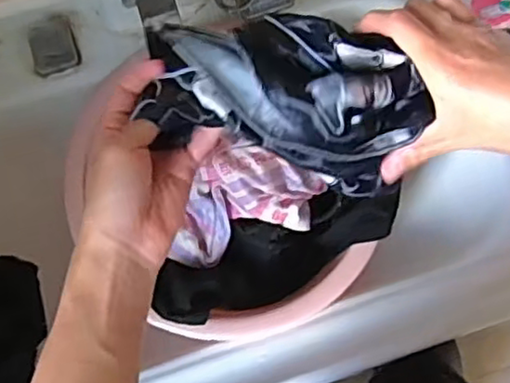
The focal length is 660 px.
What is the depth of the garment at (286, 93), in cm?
41.7
